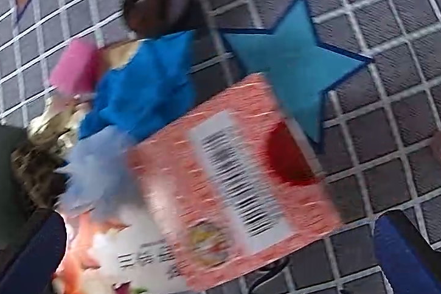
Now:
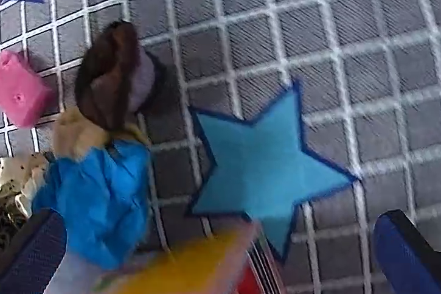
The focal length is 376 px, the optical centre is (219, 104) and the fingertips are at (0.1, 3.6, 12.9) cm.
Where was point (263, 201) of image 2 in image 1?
[293, 96]
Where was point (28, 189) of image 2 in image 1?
[74, 120]
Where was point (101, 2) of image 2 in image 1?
out of view
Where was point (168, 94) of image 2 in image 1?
[198, 21]
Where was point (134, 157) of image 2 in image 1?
[181, 38]
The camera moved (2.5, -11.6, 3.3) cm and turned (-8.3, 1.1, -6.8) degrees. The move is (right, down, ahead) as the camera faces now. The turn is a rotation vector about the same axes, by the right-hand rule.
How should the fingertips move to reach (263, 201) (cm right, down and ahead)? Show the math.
Match in image 1: (293, 96)
Lens distortion: small
With the camera's turn undone = (293, 96) rotated by (8.3, -1.1, 6.8) degrees = (290, 50)
Shift in y = 50 - 201 = -151 px
Pixels from centre = 50 - 104 = -54 px
Depth = (focal length * move down - pixels from centre * move ahead) / shift = (376 * (-11.6) - (-54) * 3.3) / (-151) = (-4361.6 - (-178.2)) / (-151) = -4183.4 / (-151) = 27.7 cm
Right of the camera ≈ 3.3 cm
Down from the camera ≈ 7.3 cm
Offset = (right, down, depth) - fingertips = (3.3, 7.3, 27.7) - (0.1, 3.6, 12.9) = (3.2, 3.7, 14.8) cm
Is that point where the fingertips would close? no
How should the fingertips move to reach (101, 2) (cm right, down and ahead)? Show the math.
Match in image 1: out of view, so can't triangulate
Depth ≈ 30.6 cm
Right of the camera ≈ -10.2 cm
Down from the camera ≈ -8.8 cm
Offset = (right, down, depth) - fingertips = (-10.2, -8.8, 30.6) - (0.1, 3.6, 12.9) = (-10.3, -12.4, 17.7) cm
Is that point where the fingertips would close? no
